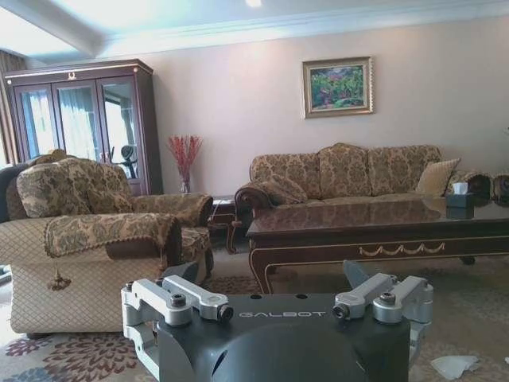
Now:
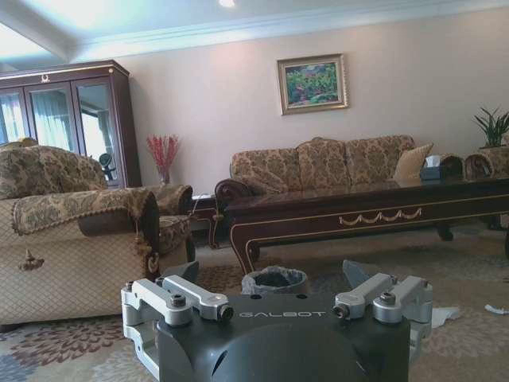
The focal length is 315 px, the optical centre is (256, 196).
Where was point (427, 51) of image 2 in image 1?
[461, 56]
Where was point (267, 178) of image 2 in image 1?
[287, 186]
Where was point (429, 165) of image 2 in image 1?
[456, 192]
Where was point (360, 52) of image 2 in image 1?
[390, 55]
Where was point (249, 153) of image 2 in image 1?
[269, 158]
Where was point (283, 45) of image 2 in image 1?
[309, 46]
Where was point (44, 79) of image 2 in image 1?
[70, 76]
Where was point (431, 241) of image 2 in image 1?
[451, 264]
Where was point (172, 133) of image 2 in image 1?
[193, 133]
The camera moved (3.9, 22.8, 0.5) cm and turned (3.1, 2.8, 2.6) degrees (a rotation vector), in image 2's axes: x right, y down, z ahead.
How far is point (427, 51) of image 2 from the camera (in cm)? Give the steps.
Same point in image 1: (461, 56)
Lens distortion: small
With the camera's turn undone = (461, 56) rotated by (-3.1, -2.8, -2.6) degrees = (430, 71)
Disparity in y = 71 - 51 = 20 px
Pixels from centre = 71 - 196 = -125 px
Depth = (focal length * move down - pixels from centre * move ahead) / disparity = (315 * 22.8 - (-125) * 0.5) / 20 = (7182 - (-62.5)) / 20 = 7244.5 / 20 = 362.2 cm
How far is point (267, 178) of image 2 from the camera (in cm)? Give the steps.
Same point in image 1: (287, 186)
Lens distortion: small
With the camera's turn undone = (287, 186) rotated by (-3.1, -2.8, -2.6) degrees = (271, 202)
Disparity in y = 202 - 178 = 24 px
Pixels from centre = 202 - 196 = 6 px
Depth = (focal length * move down - pixels from centre * move ahead) / disparity = (315 * 22.8 - 6 * 0.5) / 24 = (7182 - 3) / 24 = 7179 / 24 = 299.1 cm
